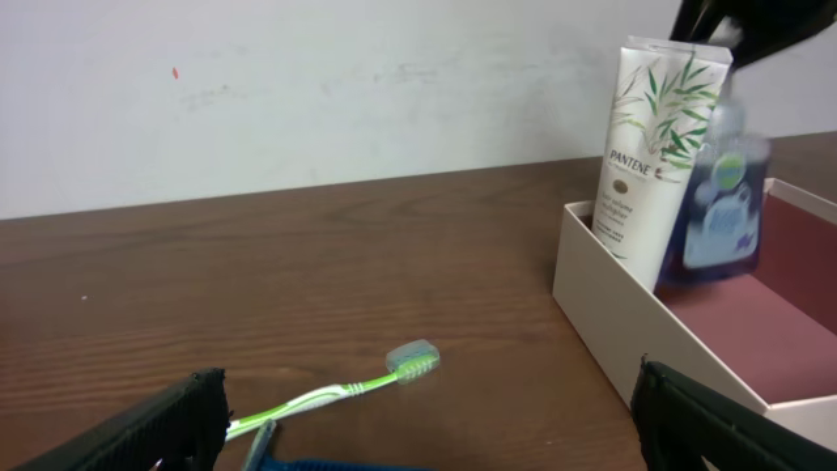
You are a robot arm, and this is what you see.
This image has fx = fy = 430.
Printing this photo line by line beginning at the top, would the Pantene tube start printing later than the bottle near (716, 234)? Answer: no
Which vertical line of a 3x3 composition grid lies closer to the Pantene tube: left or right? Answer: right
